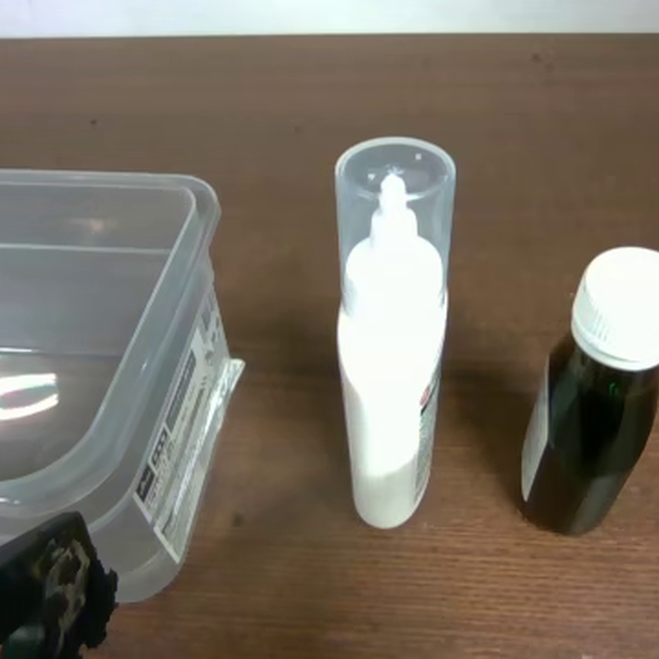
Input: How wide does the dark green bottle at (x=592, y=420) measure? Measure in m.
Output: 0.034m.
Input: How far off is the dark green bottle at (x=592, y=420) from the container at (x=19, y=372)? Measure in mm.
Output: 262mm.
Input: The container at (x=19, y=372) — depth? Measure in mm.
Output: 286mm.
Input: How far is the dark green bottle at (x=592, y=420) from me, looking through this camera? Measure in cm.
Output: 17.8cm.
